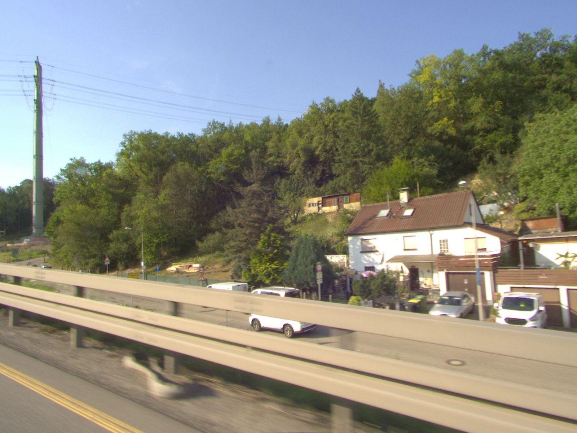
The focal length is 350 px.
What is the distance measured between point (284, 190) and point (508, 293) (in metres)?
51.3

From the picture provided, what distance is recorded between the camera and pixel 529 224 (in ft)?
97.7

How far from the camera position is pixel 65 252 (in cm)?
6734

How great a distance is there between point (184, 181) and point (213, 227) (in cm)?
959

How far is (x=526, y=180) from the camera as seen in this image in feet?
112

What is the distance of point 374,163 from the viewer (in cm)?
5196

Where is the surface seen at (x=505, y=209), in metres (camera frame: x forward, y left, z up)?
(37.01, -23.20, 0.77)

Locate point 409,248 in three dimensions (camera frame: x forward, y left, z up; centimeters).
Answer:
(3023, -1047, -267)

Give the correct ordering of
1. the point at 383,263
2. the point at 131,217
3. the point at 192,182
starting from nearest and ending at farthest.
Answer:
1. the point at 383,263
2. the point at 131,217
3. the point at 192,182

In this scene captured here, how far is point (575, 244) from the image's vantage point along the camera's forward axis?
24756mm

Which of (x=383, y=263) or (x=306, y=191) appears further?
(x=306, y=191)

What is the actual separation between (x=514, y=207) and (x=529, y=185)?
5.11 meters

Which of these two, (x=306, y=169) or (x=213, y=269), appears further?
(x=306, y=169)

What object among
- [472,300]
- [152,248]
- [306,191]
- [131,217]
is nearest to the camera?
[472,300]

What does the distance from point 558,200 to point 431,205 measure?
36.1 feet

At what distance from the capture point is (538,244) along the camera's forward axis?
26402 millimetres

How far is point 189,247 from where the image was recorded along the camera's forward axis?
60.8 meters

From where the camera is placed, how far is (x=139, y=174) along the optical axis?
254ft

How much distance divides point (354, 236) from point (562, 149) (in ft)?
67.1

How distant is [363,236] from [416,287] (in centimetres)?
654

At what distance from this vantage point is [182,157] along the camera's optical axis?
74.5 metres

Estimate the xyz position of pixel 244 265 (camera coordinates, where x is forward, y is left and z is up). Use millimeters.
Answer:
(29543, 3619, -3955)
